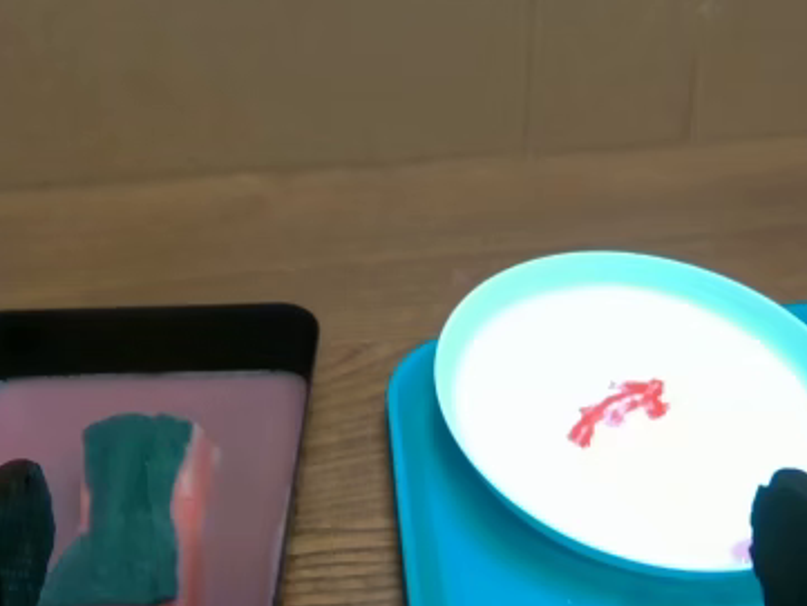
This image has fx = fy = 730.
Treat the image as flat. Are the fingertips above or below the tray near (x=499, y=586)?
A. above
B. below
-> A
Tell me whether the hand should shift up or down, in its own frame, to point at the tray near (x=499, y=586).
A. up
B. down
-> B
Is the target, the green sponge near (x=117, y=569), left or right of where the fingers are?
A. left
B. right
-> A
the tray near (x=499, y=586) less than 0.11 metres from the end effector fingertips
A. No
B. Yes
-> A
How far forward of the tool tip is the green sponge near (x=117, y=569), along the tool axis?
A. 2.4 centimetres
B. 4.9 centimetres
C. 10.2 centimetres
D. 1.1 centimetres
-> C
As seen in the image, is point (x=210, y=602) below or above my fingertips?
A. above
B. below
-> B
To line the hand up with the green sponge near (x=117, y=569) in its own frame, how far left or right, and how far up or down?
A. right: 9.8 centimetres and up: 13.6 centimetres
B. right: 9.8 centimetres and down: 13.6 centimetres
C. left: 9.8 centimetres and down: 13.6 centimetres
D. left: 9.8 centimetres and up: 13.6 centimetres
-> C
